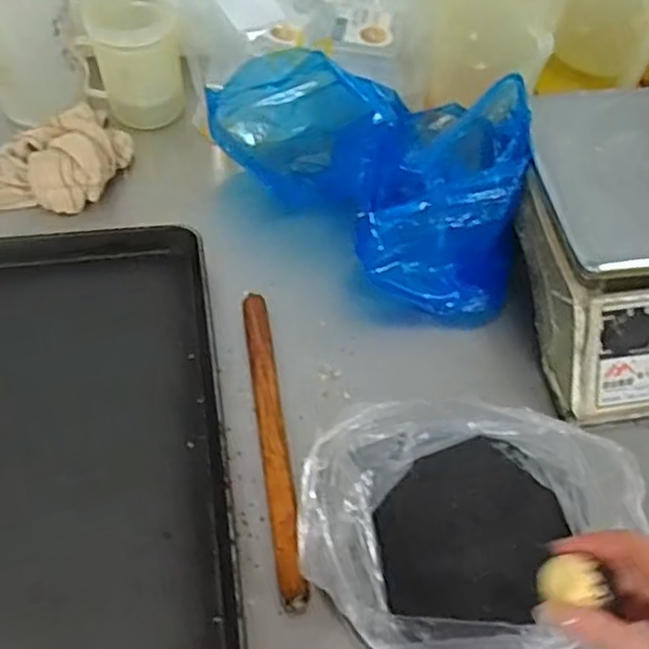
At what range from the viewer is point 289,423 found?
0.646 m

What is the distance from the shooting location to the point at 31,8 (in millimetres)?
725

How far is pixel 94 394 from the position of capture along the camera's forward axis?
63.2cm

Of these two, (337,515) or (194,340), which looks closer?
(337,515)

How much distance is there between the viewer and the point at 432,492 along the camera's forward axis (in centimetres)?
58.5

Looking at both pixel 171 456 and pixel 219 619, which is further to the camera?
pixel 171 456

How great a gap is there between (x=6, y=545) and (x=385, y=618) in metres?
0.314

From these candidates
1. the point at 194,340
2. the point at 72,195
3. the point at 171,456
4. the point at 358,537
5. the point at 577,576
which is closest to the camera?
the point at 577,576

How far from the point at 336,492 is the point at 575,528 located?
0.197 meters

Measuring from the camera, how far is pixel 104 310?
0.674 meters

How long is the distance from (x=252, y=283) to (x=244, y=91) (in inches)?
7.73

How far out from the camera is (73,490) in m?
0.587

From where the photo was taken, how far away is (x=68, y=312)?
66.9cm

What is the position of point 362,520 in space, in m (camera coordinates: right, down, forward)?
(0.029, 0.151, 0.532)

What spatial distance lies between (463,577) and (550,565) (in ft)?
0.549

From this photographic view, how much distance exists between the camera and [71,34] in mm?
772

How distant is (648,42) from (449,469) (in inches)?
20.03

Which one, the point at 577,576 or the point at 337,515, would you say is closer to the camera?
the point at 577,576

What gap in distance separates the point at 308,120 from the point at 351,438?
346mm

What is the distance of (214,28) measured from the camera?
726 mm

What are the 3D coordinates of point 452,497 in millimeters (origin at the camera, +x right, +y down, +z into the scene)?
(109, 147, 588)

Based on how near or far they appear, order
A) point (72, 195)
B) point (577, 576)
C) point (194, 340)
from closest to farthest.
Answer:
point (577, 576) < point (194, 340) < point (72, 195)

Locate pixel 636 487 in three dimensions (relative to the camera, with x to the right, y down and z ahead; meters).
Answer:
(0.241, 0.126, 0.533)
